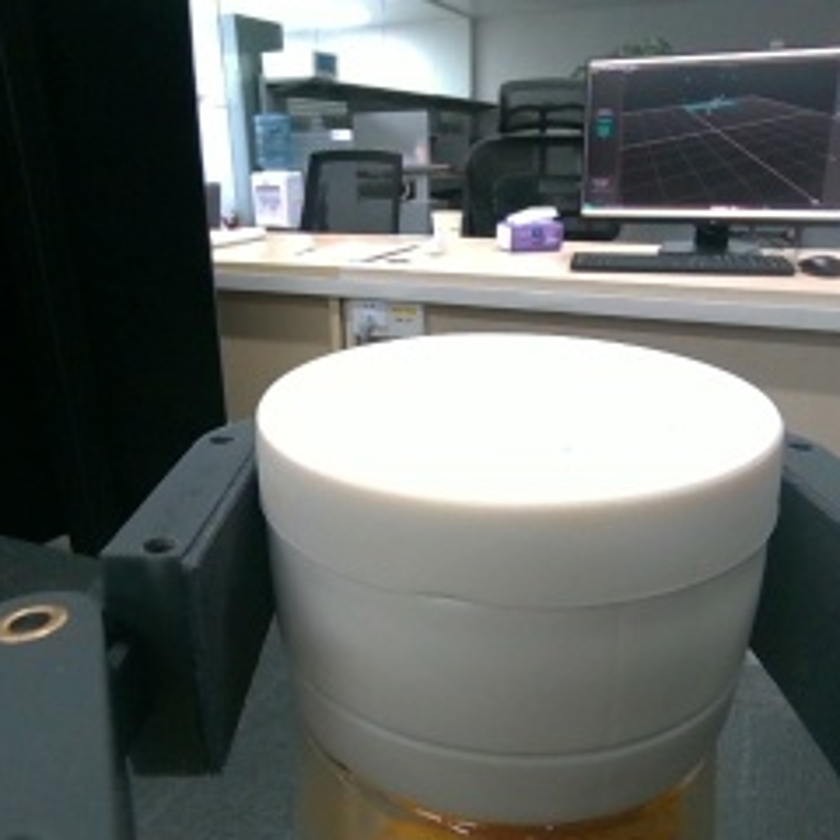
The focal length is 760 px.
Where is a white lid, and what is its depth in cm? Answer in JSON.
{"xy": [523, 509], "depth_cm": 6.2}
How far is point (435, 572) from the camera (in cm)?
6.5
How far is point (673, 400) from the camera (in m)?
0.084
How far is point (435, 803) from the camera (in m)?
0.073
